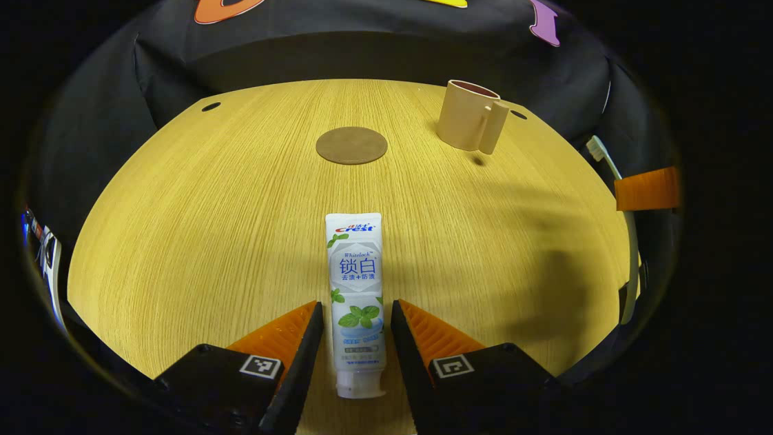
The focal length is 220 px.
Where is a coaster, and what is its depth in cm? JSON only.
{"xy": [351, 146], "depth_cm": 25.5}
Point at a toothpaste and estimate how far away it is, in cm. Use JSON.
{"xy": [355, 295], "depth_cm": 13.2}
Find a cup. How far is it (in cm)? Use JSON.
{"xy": [466, 125], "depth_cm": 23.7}
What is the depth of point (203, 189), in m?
0.208
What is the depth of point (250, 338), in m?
0.086
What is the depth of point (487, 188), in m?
0.221
